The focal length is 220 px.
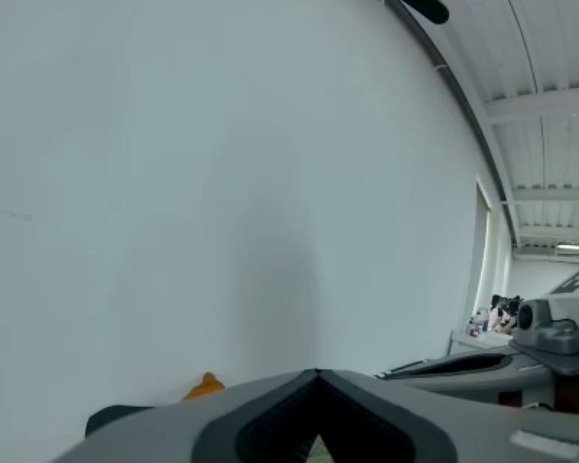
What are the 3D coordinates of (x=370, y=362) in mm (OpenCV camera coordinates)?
(317, 521, 729)

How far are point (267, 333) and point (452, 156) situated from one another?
1593 mm

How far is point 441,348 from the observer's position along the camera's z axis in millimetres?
1139

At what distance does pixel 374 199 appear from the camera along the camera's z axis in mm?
760

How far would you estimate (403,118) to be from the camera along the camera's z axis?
2.978ft

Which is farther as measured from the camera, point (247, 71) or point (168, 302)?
point (247, 71)

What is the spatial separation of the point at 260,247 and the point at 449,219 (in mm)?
1257

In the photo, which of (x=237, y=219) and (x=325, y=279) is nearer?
(x=237, y=219)

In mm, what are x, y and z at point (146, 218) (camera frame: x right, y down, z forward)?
(-280, -32, 401)

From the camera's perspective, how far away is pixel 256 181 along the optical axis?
1.737 feet

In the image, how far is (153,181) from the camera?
1.347ft

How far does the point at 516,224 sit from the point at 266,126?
193.90 inches

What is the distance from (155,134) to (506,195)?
3.828 m

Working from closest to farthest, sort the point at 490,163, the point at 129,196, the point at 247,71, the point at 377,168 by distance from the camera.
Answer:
the point at 129,196 → the point at 247,71 → the point at 377,168 → the point at 490,163

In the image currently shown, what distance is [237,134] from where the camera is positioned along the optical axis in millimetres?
508

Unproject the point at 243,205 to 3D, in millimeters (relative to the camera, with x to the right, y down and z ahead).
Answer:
(-107, -61, 510)

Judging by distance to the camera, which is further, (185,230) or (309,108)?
(309,108)

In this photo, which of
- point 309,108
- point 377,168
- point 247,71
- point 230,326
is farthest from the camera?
point 377,168

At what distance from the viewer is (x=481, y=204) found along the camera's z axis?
89.68 inches

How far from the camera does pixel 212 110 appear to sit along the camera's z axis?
0.477 m

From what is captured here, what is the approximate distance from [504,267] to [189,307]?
5.013 metres

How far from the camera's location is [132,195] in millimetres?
388

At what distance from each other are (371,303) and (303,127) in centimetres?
63.7
